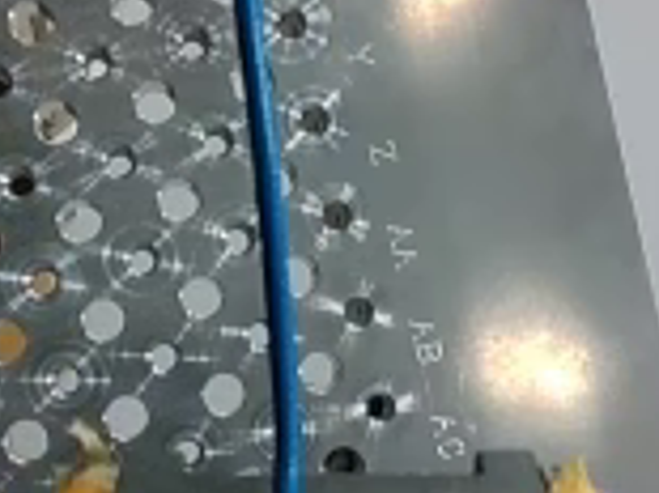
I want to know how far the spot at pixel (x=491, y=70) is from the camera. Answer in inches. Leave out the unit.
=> 10.5
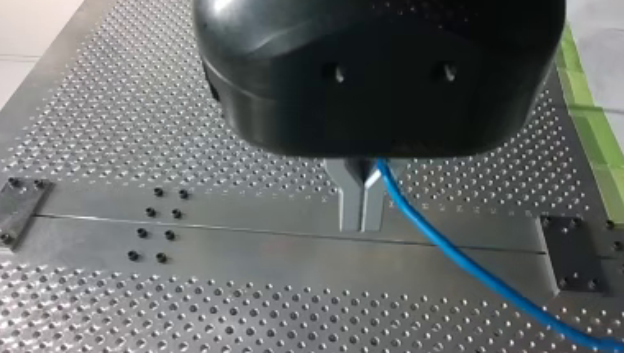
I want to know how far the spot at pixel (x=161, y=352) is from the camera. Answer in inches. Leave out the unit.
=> 18.3
